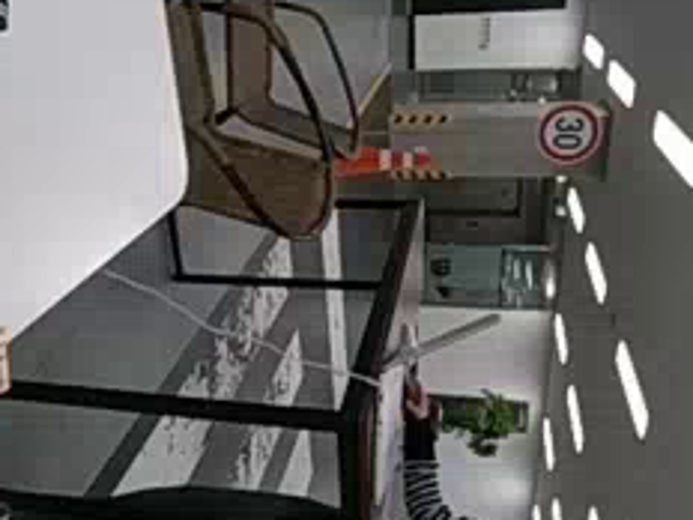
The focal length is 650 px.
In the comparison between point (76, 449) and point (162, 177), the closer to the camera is point (162, 177).
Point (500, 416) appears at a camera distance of thirty-one feet.
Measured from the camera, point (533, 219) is thirty feet away.
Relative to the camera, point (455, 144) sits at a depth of twenty-seven feet.
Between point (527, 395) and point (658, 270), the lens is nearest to point (658, 270).
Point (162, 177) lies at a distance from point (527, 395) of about thirty-one feet.
